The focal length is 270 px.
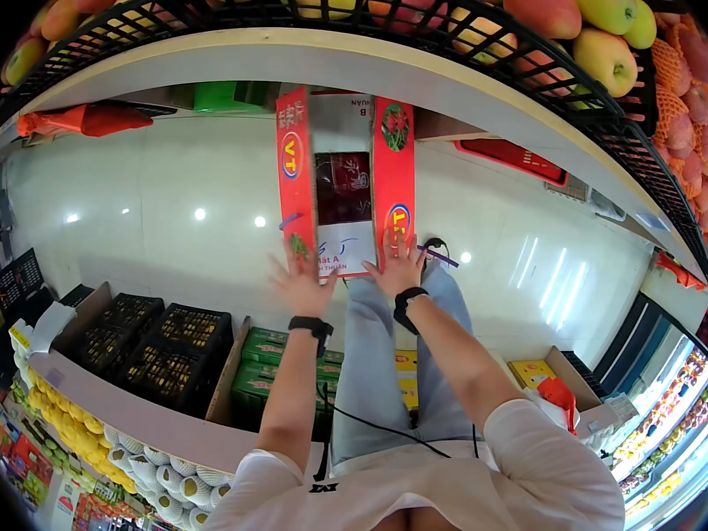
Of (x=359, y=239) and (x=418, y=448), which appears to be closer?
(x=418, y=448)

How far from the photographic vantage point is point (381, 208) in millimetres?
569

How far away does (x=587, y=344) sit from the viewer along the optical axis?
4.605 feet

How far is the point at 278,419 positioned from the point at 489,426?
28.4 centimetres

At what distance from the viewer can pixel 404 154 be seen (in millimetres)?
581

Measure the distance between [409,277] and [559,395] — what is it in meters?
1.016

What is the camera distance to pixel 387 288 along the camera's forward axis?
20.86 inches

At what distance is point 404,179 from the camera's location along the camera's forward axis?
0.606 meters

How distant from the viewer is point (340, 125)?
558mm

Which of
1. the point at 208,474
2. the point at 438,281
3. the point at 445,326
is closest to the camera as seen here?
the point at 445,326

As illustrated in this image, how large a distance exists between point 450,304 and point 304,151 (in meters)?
0.673

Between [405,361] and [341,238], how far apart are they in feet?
2.589

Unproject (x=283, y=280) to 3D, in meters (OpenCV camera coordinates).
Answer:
(-0.139, 0.029, 0.527)

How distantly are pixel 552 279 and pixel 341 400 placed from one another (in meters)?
3.057

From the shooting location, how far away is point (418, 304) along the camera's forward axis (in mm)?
453

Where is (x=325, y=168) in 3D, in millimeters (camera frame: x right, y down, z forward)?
(-75, -249, 665)

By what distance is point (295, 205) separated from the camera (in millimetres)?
560

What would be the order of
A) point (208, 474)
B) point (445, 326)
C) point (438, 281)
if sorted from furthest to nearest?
point (438, 281), point (208, 474), point (445, 326)

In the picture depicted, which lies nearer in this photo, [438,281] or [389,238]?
[389,238]

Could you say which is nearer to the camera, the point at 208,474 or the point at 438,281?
the point at 208,474

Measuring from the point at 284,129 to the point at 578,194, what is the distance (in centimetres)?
107.2

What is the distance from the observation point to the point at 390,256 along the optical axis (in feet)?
1.796

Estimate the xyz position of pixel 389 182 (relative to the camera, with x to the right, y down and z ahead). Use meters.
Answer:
(0.075, -0.179, 0.566)
